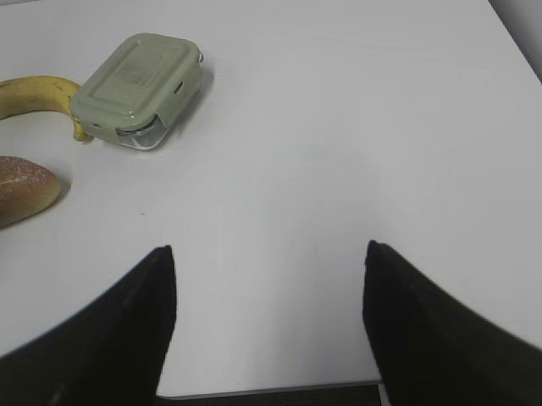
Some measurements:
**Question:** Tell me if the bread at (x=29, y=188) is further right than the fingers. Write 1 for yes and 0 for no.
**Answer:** 0

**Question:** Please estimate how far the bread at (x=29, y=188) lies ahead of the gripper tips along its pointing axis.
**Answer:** 26.1cm

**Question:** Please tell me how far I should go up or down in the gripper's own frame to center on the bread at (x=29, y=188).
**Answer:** down 8.8cm

